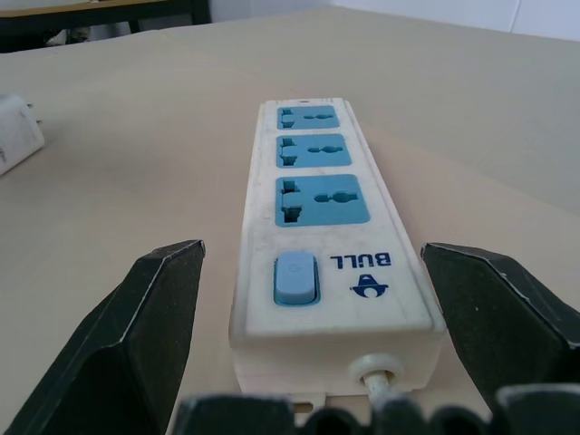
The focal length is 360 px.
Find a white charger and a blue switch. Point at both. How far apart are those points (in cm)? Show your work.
White charger: pixel (15, 136), depth ≈ 24.5 cm
Blue switch: pixel (296, 275), depth ≈ 10.1 cm
Gap across the image ≈ 20.4 cm
Depth gap = 24.5 − 10.1 = 14.4 cm
Total distance = √(gap across the image² + depth gap²) = √(20.4² + 14.4²) = 25.0 cm
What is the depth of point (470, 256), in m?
0.079
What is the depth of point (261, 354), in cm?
9.3
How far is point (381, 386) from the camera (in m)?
0.095
